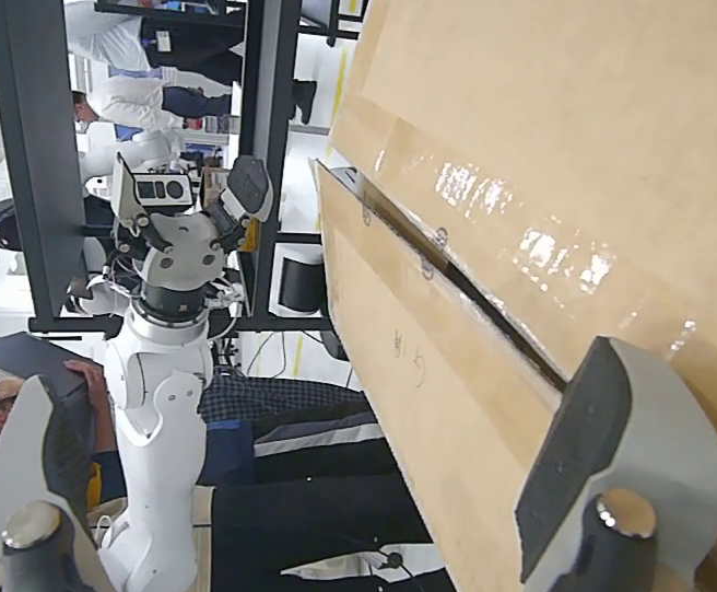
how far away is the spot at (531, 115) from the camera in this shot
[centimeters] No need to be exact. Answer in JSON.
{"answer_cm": 13}
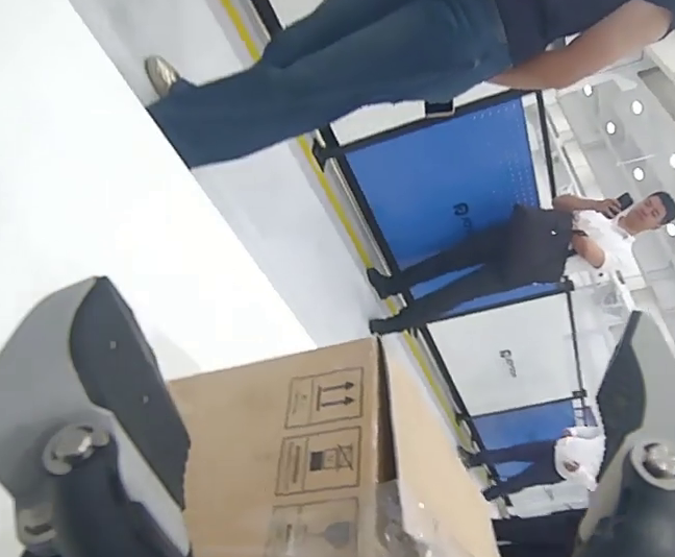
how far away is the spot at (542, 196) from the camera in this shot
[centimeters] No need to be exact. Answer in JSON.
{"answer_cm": 264}
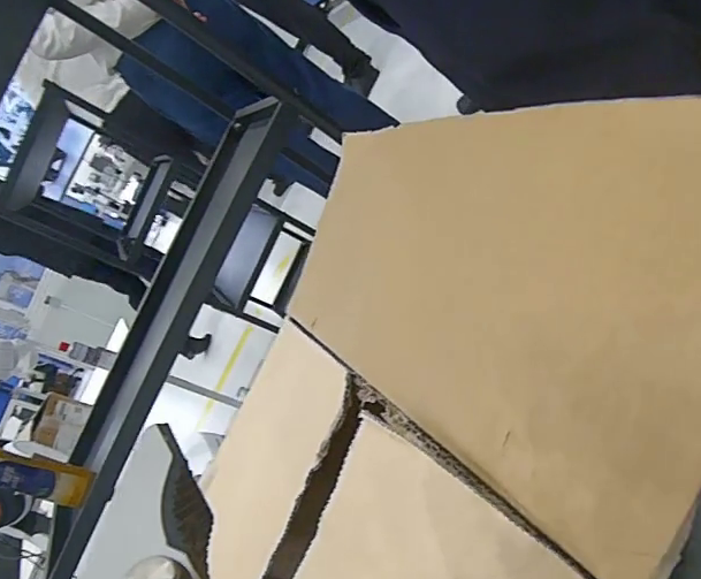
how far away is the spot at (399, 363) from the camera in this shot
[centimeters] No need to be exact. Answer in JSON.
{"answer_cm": 21}
